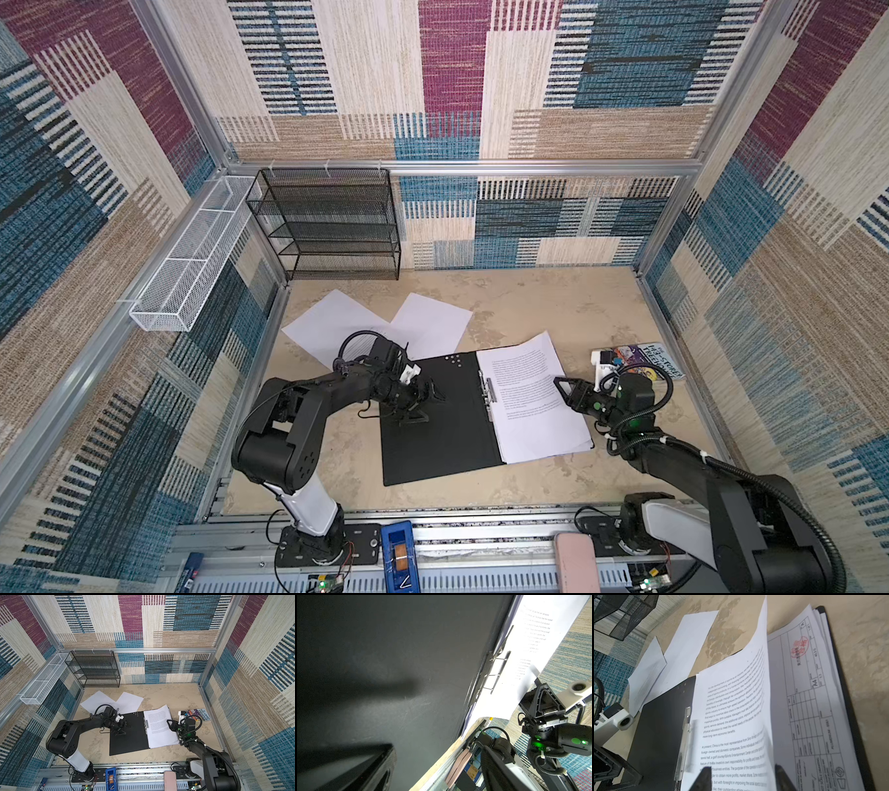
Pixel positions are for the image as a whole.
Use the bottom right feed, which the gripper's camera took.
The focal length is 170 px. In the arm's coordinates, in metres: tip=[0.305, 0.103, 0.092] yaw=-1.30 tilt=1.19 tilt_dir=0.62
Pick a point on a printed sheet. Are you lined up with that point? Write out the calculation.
Printed sheet: pixel (738, 714)
Where the gripper would land, going straight down: (800, 785)
Gap right in the image ~ -0.065 m
Gap up in the image ~ 0.076 m
Image right, in the arm's axes = (cos(yaw), sin(yaw)) = (cos(-1.30), sin(-1.30)) = (0.267, -0.964)
Image up, in the arm's axes = (-sin(yaw), cos(yaw)) = (0.964, 0.267)
Move = gap right * image right + gap up * image up = -0.065 * (0.267, -0.964) + 0.076 * (0.964, 0.267) = (0.056, 0.083) m
Goal = tip + move = (0.305, 0.103) + (0.056, 0.083) = (0.361, 0.186) m
Distance to move = sqrt(0.056**2 + 0.083**2) = 0.100 m
Lined up (within 0.02 m)? 0.100 >= 0.02, so no
